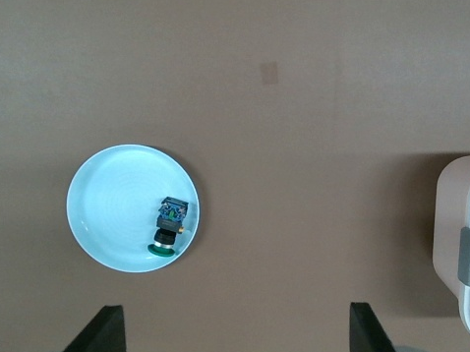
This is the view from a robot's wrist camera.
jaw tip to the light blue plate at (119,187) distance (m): 0.43
